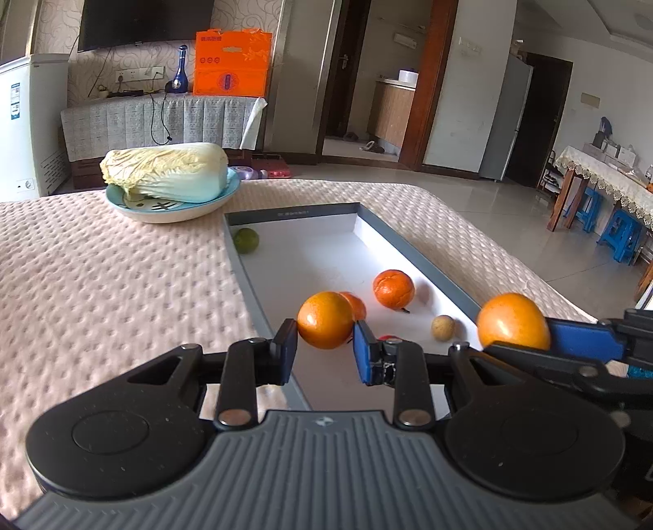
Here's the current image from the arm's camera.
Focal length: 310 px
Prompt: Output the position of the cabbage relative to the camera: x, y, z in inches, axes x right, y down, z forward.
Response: (-8.2, -4.4, 13.9)

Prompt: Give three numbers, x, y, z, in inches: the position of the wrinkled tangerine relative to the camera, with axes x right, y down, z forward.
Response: (2.4, 1.2, 10.6)

